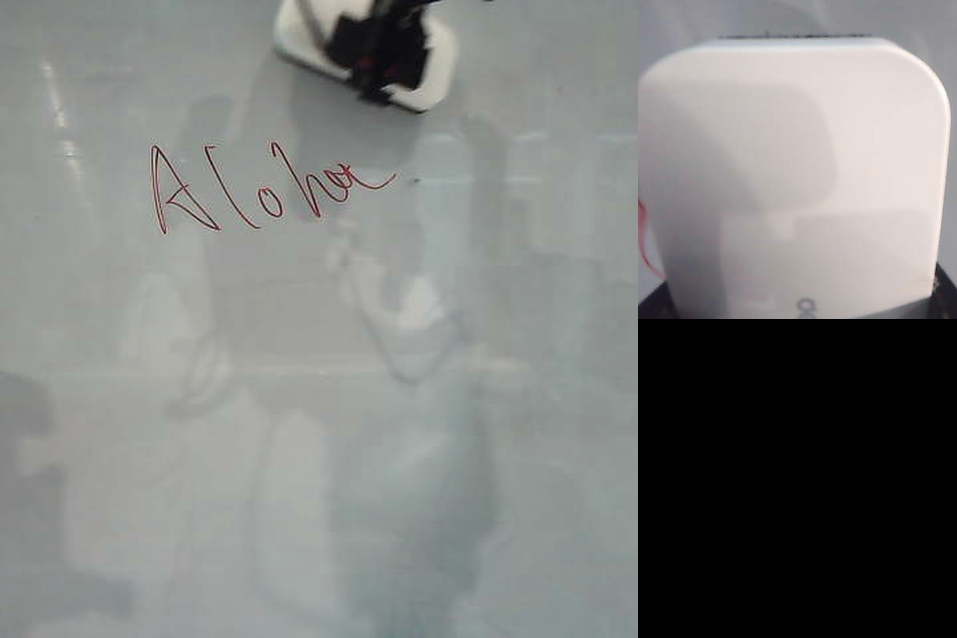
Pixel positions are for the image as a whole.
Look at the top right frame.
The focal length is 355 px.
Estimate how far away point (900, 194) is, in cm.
8.2
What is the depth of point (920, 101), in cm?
7.6
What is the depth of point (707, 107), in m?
0.07
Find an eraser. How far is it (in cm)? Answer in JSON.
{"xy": [796, 170], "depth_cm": 7.8}
